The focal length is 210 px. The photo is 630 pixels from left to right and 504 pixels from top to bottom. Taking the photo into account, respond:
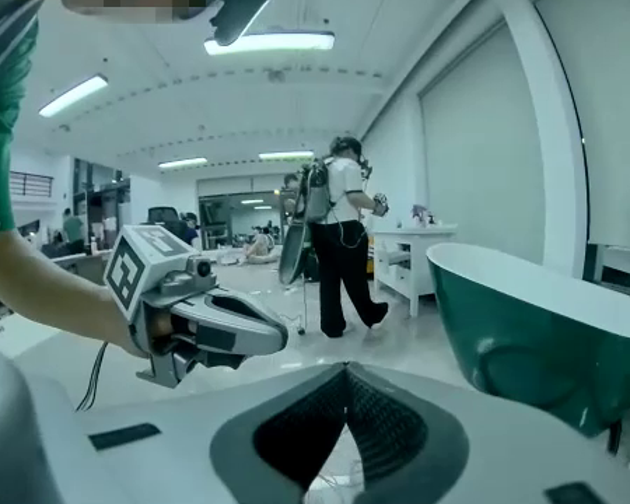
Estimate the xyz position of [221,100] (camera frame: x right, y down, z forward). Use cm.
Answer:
(-150.4, -233.3, 283.7)

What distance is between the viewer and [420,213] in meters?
2.099

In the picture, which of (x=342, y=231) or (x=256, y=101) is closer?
(x=342, y=231)

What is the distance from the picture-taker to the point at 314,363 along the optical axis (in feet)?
4.012

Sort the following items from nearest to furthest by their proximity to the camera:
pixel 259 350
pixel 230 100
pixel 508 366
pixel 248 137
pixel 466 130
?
pixel 259 350 < pixel 508 366 < pixel 466 130 < pixel 230 100 < pixel 248 137

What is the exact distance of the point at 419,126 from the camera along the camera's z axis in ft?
7.396

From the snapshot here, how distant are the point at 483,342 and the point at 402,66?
2.946 metres

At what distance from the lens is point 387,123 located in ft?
9.693

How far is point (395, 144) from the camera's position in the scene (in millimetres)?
2750

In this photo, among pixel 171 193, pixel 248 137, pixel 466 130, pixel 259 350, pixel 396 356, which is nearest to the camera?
pixel 259 350

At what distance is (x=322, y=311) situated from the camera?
1.555 metres

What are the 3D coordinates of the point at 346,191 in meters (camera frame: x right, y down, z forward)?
(0.192, -0.386, 1.298)

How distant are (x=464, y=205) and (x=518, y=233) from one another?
26.35 inches

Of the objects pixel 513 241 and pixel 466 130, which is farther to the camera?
pixel 466 130

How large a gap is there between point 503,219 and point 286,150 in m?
4.289

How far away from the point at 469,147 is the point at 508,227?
0.875 metres

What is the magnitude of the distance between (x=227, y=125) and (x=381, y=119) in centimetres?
283.5

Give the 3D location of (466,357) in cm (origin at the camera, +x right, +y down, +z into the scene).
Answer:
(73.8, 52.9, 80.9)

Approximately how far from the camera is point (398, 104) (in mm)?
2535

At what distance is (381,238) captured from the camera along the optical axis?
2314 mm

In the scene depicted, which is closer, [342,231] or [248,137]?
[342,231]

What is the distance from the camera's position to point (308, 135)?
4.317 meters

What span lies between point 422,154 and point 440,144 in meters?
0.304
